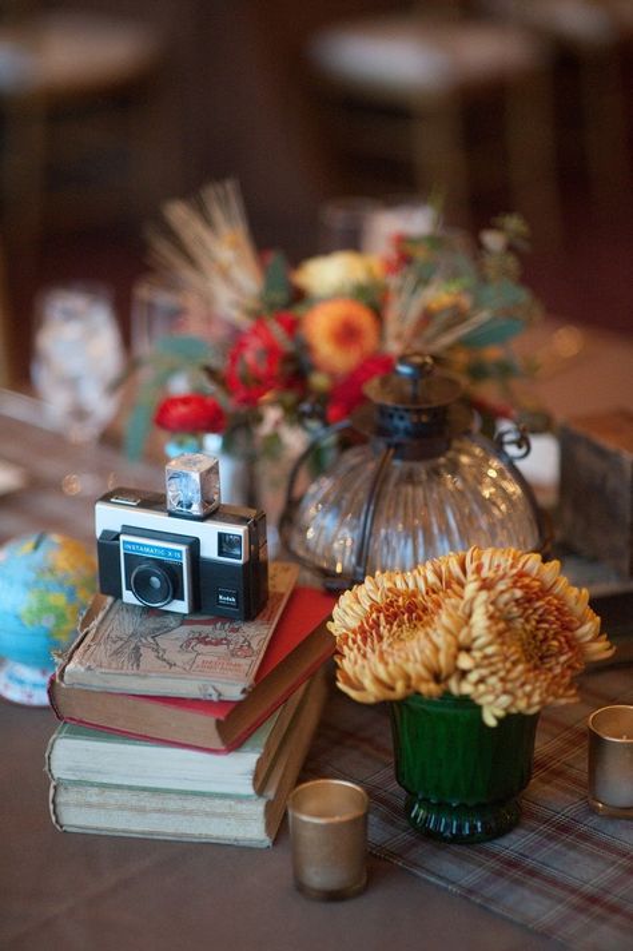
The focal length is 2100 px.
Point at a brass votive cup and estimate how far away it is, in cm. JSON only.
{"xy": [329, 838], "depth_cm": 114.3}
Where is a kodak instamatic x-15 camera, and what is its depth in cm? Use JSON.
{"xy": [183, 545], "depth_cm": 123.5}
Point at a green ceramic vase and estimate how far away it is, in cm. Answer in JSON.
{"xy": [461, 767], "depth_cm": 118.1}
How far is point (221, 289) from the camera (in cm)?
169.5
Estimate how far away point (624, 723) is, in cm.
123.5
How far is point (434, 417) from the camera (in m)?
1.346
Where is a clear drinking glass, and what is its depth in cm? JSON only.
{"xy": [78, 359], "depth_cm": 178.4}
